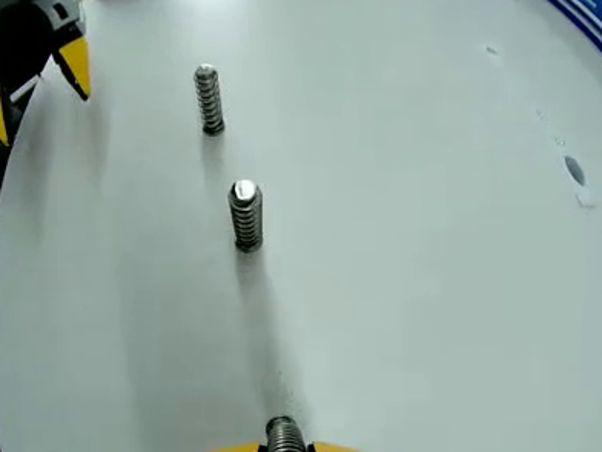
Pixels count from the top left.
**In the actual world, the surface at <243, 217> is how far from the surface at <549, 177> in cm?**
around 31.3 cm

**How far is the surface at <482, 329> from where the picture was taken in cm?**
around 18.6 cm

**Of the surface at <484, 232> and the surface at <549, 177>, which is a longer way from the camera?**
the surface at <549, 177>

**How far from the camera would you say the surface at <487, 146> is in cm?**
around 26.4 cm

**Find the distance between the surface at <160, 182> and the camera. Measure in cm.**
around 20.7 cm

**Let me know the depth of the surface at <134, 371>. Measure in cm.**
around 15.2 cm

